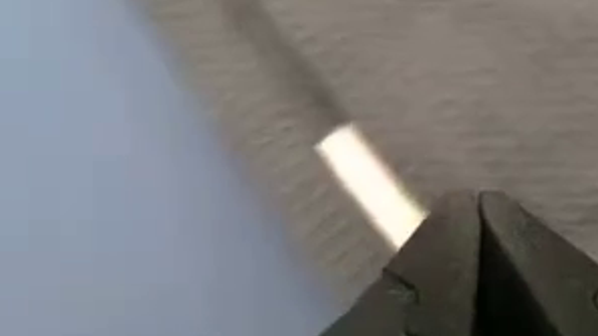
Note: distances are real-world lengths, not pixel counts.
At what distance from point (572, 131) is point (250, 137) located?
61mm

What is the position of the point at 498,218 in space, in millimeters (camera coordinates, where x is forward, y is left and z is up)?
(90, -28, -7)

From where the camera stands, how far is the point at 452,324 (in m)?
0.062

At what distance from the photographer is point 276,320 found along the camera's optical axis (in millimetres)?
124

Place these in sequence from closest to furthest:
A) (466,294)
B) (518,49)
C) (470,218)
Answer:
1. (466,294)
2. (470,218)
3. (518,49)

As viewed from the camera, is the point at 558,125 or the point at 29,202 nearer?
the point at 558,125

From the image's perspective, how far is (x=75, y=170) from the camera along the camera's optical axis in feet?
0.461

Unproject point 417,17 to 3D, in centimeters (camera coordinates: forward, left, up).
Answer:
(12.3, -2.3, 2.9)

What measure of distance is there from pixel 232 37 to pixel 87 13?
34 millimetres

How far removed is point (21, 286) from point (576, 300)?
111mm

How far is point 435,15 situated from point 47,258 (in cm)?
8.9

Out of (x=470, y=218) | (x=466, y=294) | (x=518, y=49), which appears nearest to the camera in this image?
(x=466, y=294)

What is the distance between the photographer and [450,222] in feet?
0.292

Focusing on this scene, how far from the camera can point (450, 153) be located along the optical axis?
0.118 meters

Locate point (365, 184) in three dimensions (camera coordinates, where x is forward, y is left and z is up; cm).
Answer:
(12.1, -1.3, -0.3)

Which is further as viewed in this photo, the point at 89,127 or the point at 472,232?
the point at 89,127

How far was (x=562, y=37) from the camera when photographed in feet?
0.374

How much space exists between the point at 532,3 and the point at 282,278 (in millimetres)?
70

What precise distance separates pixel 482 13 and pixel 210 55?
0.055m

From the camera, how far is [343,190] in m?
0.122

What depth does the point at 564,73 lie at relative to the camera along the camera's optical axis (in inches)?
4.45

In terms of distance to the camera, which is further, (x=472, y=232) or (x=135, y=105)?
(x=135, y=105)

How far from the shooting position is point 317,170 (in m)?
0.124
